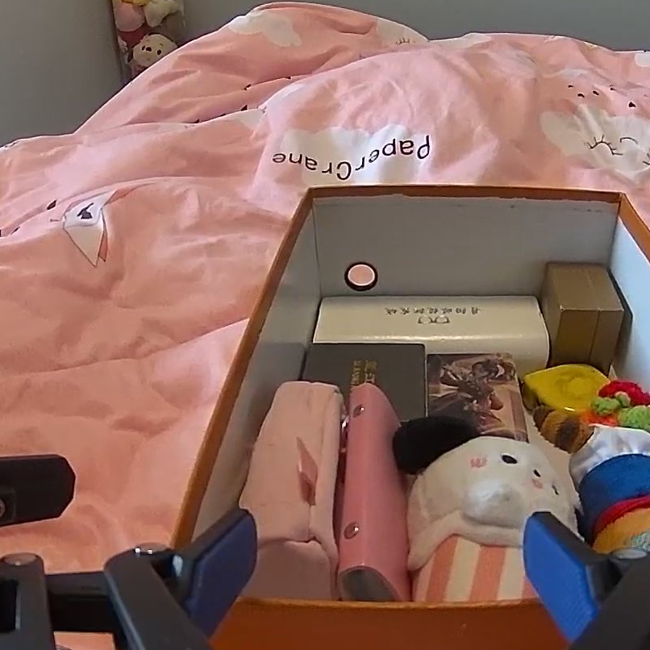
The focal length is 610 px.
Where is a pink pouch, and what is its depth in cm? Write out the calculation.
Pixel: (293, 480)
Endpoints: (243, 489), (335, 492)
Apparent span = √((335 - 243)² + (492 - 489)²) = 92 px
Physical span ≈ 3.5 cm
Depth = focal length × physical span / apparent span = 610 × 3.5 / 92 = 23.2 cm
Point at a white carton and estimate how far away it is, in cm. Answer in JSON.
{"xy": [435, 322], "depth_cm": 40.2}
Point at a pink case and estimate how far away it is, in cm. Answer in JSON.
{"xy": [369, 504], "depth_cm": 23.3}
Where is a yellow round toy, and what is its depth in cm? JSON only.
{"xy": [568, 388], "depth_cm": 36.2}
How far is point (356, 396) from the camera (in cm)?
28.1
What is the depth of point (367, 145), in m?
0.590
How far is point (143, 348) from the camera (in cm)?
41.5
